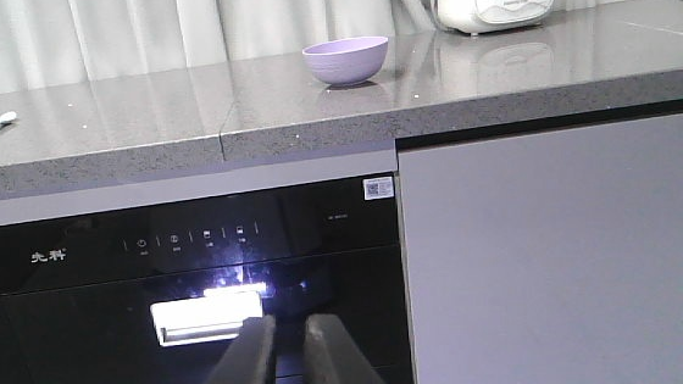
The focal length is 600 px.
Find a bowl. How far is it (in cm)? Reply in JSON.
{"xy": [343, 62], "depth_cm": 88.3}
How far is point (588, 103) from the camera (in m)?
0.75
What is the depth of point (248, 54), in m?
1.37
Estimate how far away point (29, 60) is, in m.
1.39
